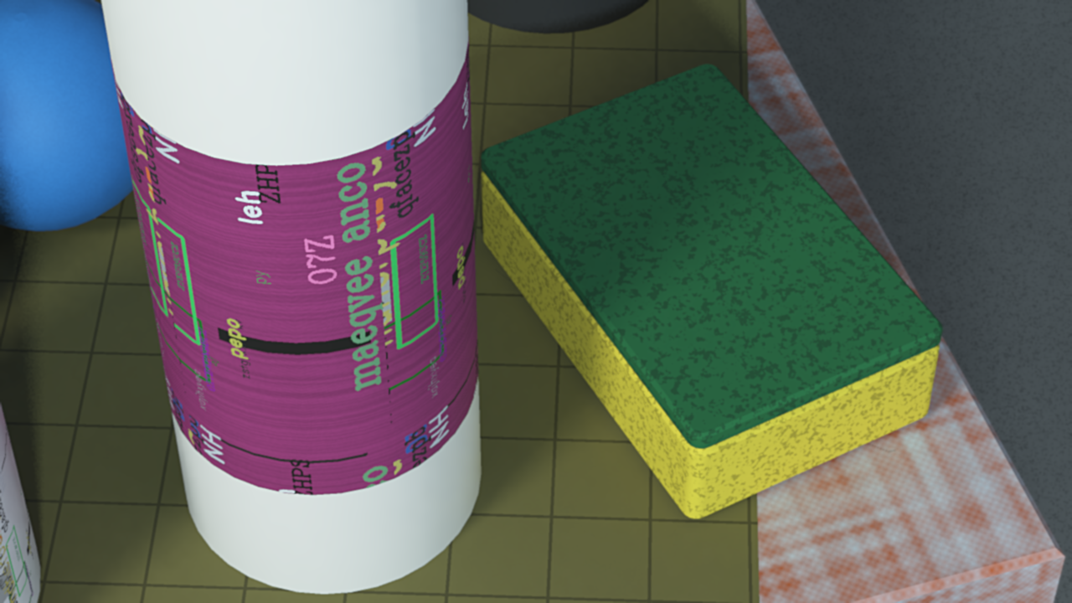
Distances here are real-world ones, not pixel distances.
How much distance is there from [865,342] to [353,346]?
0.14 m

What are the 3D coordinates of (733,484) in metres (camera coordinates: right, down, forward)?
(0.050, 0.046, 0.642)

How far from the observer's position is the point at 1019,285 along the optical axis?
1.55m

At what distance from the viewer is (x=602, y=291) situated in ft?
2.14

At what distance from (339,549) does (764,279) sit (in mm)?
130

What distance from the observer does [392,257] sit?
0.55 metres

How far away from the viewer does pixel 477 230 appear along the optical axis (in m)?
0.71

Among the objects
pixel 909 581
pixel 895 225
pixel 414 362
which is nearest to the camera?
pixel 414 362

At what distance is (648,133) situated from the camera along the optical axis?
0.69 metres

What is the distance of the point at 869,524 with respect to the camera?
0.65 meters

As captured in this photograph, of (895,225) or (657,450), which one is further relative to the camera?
(895,225)

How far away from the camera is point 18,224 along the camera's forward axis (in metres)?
0.69

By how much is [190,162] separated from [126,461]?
154 mm

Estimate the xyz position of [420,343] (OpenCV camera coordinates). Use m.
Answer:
(-0.026, 0.010, 0.578)

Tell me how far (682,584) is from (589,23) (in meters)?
0.20

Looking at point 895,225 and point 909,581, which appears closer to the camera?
point 909,581

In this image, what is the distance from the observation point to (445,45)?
0.53 m

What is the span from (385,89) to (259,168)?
31mm

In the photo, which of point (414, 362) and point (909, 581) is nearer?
point (414, 362)

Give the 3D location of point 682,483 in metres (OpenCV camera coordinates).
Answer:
(0.037, 0.045, 0.639)

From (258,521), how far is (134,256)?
12.2cm

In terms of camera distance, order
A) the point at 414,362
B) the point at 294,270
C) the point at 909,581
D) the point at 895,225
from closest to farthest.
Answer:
the point at 294,270 < the point at 414,362 < the point at 909,581 < the point at 895,225

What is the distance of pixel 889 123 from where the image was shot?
164.4 centimetres
